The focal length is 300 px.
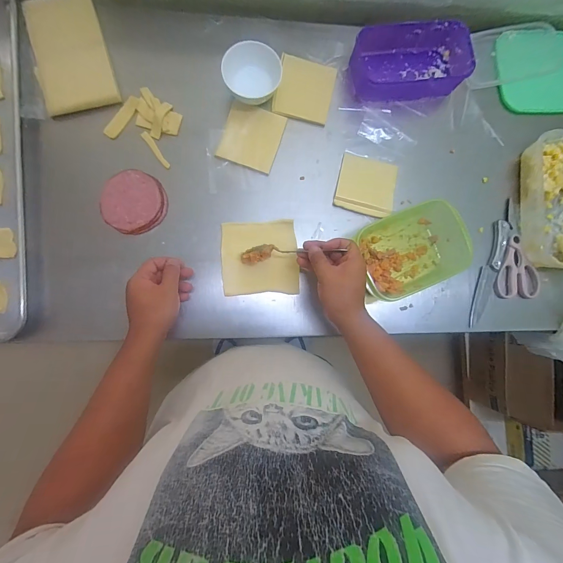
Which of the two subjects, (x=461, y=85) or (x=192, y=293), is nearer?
(x=192, y=293)

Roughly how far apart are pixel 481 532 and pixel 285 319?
0.361 m

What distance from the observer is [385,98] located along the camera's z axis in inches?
22.51

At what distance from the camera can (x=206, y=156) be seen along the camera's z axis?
0.514m

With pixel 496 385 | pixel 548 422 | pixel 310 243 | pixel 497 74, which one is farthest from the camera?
pixel 496 385

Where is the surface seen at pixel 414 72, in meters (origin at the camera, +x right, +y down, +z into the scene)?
(0.259, -0.406, 0.574)

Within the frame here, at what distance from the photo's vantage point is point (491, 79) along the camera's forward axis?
0.583m

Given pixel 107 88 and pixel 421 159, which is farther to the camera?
pixel 421 159

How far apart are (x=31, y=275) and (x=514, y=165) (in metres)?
0.900

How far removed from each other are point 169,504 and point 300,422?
0.136 metres

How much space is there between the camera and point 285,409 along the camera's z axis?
31.2cm

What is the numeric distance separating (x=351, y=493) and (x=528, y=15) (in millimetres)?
877

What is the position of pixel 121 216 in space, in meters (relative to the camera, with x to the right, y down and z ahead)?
(-0.268, -0.110, 0.496)

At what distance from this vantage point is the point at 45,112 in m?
0.500

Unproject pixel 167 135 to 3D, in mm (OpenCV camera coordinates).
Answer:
(-201, -258, 524)

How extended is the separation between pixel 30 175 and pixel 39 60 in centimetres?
19.7

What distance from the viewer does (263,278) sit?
0.515 meters

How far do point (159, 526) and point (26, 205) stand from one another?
0.529m

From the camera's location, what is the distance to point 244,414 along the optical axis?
298mm

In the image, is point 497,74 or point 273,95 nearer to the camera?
point 273,95

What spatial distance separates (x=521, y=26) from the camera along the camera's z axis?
1.941ft

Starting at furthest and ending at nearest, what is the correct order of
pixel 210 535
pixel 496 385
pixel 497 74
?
pixel 496 385, pixel 497 74, pixel 210 535

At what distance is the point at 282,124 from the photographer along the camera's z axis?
53.8 cm
